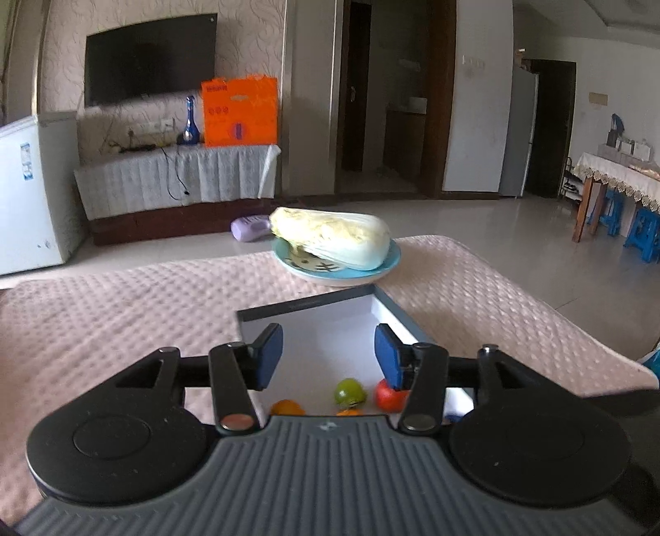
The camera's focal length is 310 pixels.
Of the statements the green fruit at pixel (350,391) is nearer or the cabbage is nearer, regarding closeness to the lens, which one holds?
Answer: the green fruit is nearer
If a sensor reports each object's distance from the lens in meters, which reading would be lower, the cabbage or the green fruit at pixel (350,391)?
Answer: the green fruit
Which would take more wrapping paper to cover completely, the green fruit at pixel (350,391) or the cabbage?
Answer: the cabbage
